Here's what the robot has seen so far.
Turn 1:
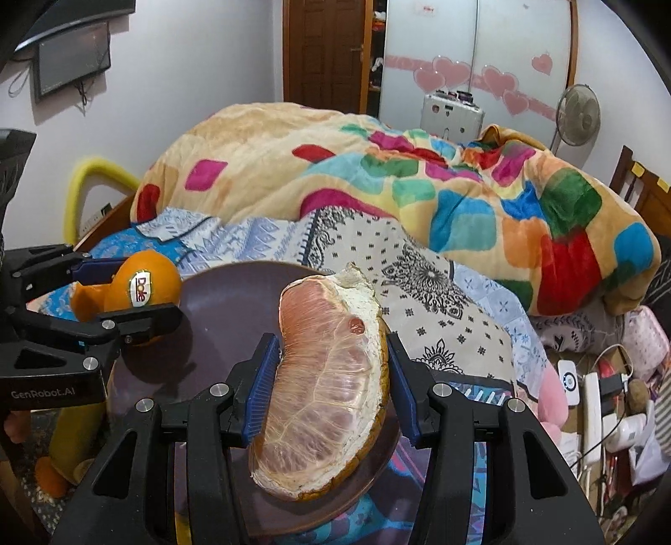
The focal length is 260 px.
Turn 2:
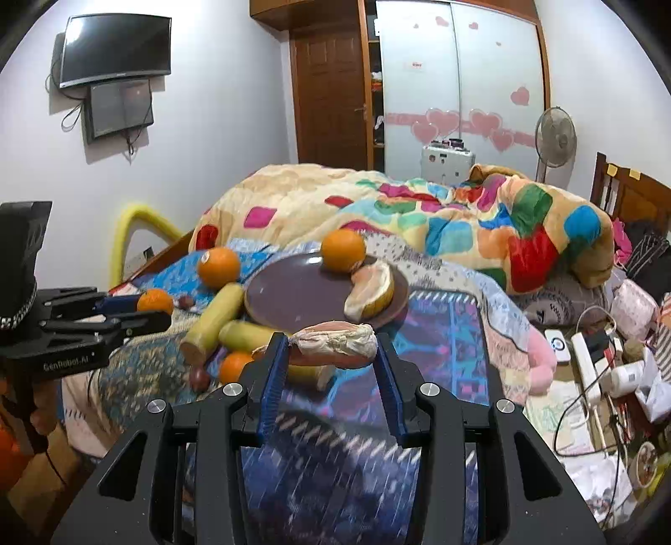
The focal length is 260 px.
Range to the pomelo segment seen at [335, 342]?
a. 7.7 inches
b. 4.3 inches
b.

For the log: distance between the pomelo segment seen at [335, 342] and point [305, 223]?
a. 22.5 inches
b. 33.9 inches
a.

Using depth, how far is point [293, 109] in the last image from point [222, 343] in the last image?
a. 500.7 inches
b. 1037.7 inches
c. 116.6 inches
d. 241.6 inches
c.

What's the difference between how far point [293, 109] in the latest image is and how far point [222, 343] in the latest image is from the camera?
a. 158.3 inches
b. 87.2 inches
b.

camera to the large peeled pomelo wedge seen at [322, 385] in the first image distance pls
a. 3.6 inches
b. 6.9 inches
a.

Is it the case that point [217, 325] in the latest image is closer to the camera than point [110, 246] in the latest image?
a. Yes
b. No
a.

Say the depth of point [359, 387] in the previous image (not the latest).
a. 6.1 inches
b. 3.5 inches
b.

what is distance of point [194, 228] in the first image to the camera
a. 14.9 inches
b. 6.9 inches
a.

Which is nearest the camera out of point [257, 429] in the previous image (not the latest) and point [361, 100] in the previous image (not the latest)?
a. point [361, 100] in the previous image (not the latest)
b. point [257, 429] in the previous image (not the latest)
b.

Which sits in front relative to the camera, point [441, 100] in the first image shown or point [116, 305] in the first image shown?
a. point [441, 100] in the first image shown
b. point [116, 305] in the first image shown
b.

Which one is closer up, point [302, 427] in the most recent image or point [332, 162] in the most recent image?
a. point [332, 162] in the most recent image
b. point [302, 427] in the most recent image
b.

